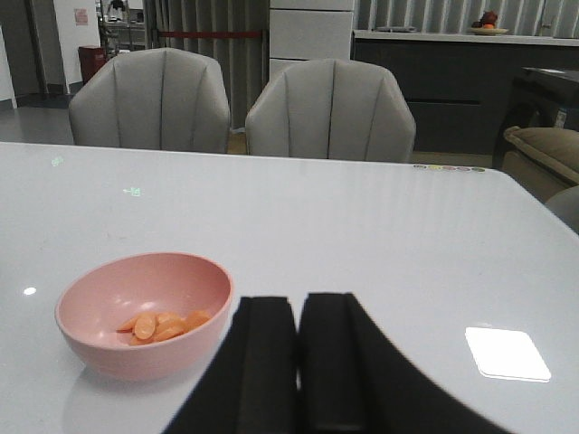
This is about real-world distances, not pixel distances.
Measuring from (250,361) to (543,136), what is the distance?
162.4 centimetres

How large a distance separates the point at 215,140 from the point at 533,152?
1.017m

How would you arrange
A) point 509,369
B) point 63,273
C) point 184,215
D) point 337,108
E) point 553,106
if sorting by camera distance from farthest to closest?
point 553,106 → point 337,108 → point 184,215 → point 63,273 → point 509,369

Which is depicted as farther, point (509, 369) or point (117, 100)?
point (117, 100)

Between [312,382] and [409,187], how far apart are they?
0.725 meters

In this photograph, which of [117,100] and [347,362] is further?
[117,100]

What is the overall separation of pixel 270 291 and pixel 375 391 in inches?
15.57

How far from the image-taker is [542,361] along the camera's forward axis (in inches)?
15.32

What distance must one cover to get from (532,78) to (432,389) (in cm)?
218.6

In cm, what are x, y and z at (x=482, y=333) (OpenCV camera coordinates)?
(18.4, 11.9, 42.2)

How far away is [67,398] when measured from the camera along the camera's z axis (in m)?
0.334

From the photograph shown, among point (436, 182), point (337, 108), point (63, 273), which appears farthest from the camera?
point (337, 108)

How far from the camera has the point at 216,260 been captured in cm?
52.8

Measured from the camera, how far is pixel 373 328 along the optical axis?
0.102 m

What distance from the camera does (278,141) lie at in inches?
51.30

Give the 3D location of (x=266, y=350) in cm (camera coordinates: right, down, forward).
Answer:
(-0.4, 3.2, 9.8)

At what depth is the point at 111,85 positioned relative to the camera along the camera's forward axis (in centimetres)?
136.4

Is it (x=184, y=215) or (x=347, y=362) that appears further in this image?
(x=184, y=215)

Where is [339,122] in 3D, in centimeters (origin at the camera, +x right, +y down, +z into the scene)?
(15.8, -25.1, 132.9)

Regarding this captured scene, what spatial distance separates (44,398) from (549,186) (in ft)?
4.654

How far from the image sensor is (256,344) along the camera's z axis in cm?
9.9

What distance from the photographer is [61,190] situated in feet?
2.350

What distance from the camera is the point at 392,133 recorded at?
1.235m
